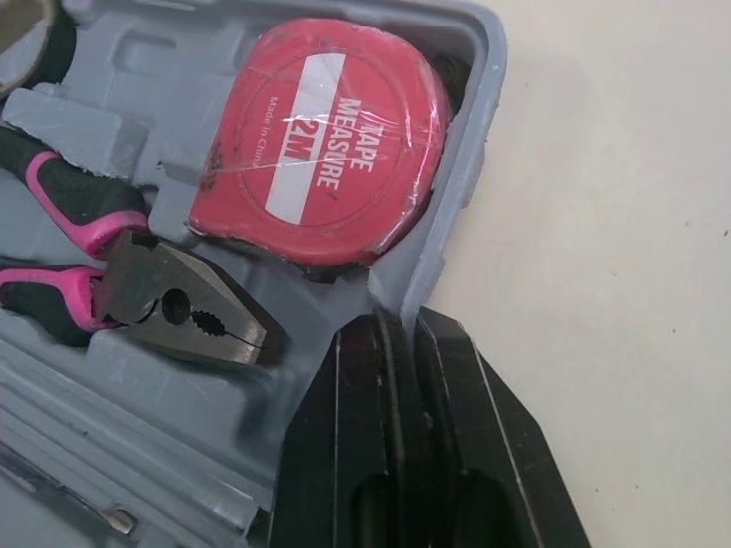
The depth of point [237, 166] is 99 millimeters.
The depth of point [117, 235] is 123 millimeters.
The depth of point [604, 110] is 125 millimeters.
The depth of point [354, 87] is 96 millimeters.
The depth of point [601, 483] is 104 millimeters.
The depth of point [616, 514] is 102 millimeters.
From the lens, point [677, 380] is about 105 millimeters away.
